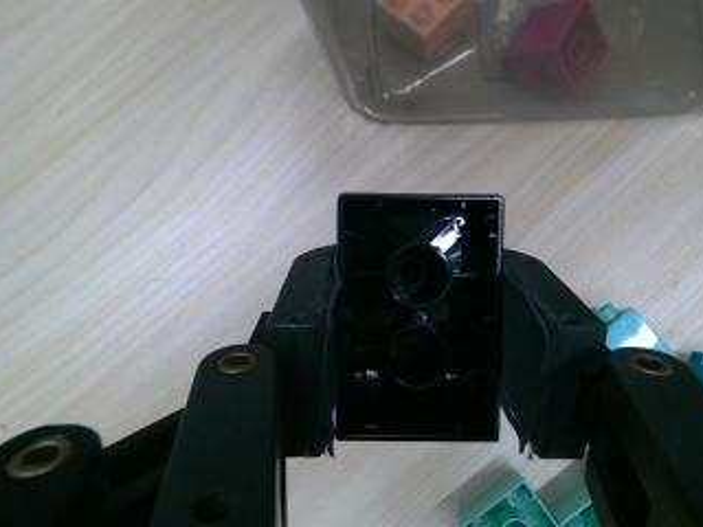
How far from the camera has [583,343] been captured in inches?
2.84

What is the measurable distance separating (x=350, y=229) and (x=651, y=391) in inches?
2.30

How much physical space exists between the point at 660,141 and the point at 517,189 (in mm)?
74

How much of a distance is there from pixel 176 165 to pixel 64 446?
0.214m

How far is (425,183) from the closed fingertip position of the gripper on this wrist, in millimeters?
132

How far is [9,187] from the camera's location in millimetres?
261

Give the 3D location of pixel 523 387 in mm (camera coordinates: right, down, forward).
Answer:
(30, 22, 82)

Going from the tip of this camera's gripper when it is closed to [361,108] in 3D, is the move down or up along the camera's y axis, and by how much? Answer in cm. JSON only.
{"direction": "up", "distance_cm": 8.3}

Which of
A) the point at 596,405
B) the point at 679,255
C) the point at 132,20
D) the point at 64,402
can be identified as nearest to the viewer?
the point at 596,405

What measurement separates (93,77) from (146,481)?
269mm

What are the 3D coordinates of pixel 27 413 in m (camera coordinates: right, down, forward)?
(-0.157, 0.073, 0.237)

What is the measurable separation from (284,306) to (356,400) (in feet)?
0.091

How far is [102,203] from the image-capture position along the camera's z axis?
9.95 inches

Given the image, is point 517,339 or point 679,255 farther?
point 679,255

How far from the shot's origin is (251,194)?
0.244 metres

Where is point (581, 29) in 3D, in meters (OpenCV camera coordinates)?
(0.118, -0.120, 0.238)

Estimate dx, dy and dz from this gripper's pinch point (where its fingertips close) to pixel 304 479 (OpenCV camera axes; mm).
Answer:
(-36, 90, 103)

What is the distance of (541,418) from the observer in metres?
0.075

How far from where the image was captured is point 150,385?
23.2 centimetres

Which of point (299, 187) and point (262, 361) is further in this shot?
point (299, 187)

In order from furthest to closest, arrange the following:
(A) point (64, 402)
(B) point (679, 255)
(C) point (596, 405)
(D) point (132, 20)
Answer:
1. (D) point (132, 20)
2. (A) point (64, 402)
3. (B) point (679, 255)
4. (C) point (596, 405)

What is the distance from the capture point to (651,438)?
0.178ft

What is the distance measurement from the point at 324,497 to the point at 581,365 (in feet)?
0.569

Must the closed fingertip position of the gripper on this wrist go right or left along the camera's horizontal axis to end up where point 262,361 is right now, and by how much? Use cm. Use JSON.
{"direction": "left", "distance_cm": 2.8}

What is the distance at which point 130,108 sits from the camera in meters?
0.262

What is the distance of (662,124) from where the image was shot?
0.227 metres

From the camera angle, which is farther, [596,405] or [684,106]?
[684,106]
